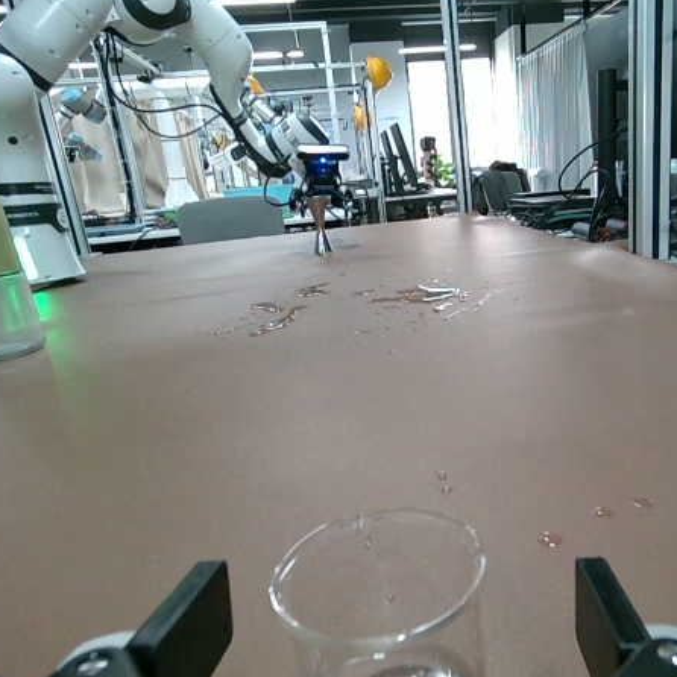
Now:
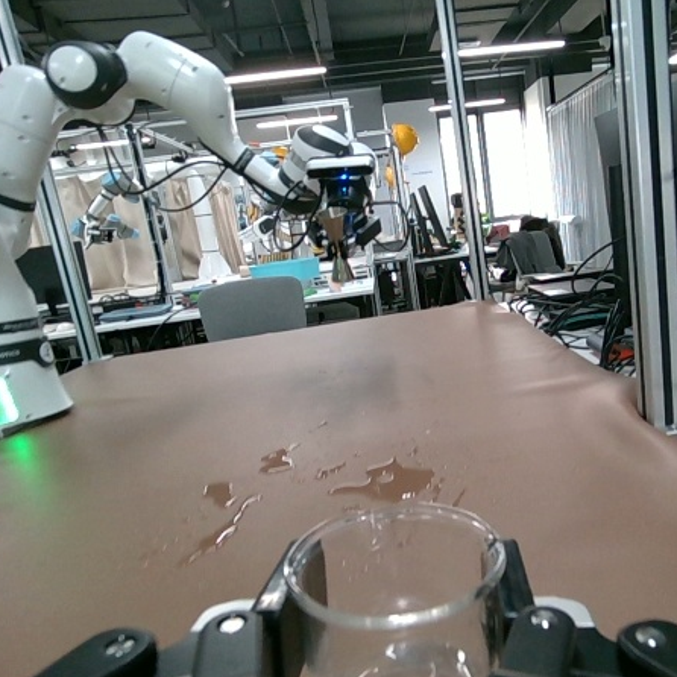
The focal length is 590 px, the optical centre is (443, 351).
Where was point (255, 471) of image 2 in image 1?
[293, 296]
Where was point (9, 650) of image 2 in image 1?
[127, 373]
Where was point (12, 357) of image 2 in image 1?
[31, 218]
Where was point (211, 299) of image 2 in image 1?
[189, 216]
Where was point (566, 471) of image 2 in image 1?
[572, 283]
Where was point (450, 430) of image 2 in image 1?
[462, 272]
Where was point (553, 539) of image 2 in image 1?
[570, 310]
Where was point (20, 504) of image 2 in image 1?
[73, 321]
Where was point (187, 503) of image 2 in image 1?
[237, 312]
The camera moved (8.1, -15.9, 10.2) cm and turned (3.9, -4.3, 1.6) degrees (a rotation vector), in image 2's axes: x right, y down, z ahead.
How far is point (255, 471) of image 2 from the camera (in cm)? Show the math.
Same point in image 1: (293, 296)
Lens distortion: small
Without the rotation = (293, 296) rotated by (-3.9, 4.3, -1.6) degrees = (339, 340)
Parallax in y = 340 - 471 = -131 px
Pixels from centre = 340 - 351 = -11 px
Depth = (focal length · move down - pixels from centre · move ahead) / parallax = (590 · (-15.9) - (-11) · 10.2) / (-131) = (-9381 - (-112.2)) / (-131) = -9268.8 / (-131) = 70.8 cm
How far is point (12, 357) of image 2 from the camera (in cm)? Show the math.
Same point in image 1: (31, 218)
Lens distortion: small
Without the rotation = (31, 218) rotated by (-3.9, 4.3, -1.6) degrees = (95, 275)
Parallax in x = 95 - 12 = 83 px
Pixels from centre = 95 - 443 = -348 px
Depth = (focal length · move right - pixels from centre · move ahead) / parallax = (590 · 8.1 - (-348) · 10.2) / 83 = (4779 - (-3549.6)) / 83 = 8328.6 / 83 = 100.3 cm
